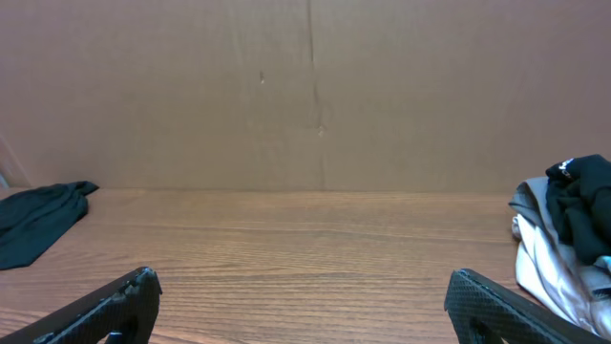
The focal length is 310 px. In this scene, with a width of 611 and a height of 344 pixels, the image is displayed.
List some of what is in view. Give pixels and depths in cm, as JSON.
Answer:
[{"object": "brown cardboard wall", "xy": [305, 96], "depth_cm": 58.3}]

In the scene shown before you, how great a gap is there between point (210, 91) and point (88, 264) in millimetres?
365

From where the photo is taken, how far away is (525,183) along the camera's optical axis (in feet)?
1.398

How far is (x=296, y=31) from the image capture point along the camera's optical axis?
53.8 cm

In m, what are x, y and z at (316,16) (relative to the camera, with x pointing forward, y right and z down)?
(0.522, 0.023, -0.261)

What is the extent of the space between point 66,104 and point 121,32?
0.797ft

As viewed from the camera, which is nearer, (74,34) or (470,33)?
(470,33)

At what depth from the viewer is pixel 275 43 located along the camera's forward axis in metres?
0.553

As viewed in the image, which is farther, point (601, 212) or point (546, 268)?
point (546, 268)

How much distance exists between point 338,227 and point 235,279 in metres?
0.187

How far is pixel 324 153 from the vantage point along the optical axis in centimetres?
62.4

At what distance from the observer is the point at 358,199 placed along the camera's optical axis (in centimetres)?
60.8

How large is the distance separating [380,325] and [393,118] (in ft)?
1.195

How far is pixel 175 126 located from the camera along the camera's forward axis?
26.15 inches

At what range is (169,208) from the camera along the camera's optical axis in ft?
2.108

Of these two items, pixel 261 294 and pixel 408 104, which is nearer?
pixel 261 294

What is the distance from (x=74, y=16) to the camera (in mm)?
596

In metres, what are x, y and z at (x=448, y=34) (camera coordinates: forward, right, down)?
(0.495, 0.234, -0.218)
